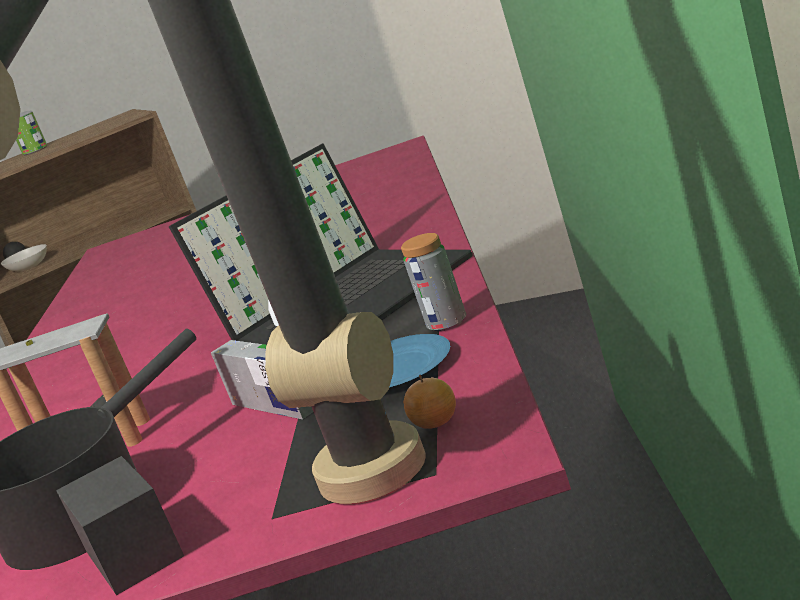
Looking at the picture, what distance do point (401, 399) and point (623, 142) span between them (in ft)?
2.056

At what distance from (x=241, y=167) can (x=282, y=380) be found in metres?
0.247

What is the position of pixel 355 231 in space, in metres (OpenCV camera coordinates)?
(-0.081, -0.125, 2.073)

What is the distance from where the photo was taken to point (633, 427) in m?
3.008

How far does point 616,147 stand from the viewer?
6.279 ft

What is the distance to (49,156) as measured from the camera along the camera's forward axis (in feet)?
10.060

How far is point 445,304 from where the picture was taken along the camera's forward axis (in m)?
1.648

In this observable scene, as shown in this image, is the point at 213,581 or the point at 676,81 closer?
the point at 213,581

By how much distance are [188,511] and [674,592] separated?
1.327 metres

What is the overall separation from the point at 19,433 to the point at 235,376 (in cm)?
30.0

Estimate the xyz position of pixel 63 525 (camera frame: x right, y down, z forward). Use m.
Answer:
(-0.406, 0.272, 1.371)

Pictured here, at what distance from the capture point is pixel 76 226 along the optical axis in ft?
11.116

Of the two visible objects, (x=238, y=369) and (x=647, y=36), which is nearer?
(x=647, y=36)

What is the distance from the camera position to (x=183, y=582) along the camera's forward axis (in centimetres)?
125.0

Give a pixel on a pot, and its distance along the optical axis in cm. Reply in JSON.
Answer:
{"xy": [50, 446], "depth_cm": 154.0}

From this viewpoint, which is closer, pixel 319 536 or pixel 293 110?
pixel 319 536

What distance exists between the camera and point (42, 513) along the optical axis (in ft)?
4.463

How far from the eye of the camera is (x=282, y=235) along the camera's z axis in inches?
46.99
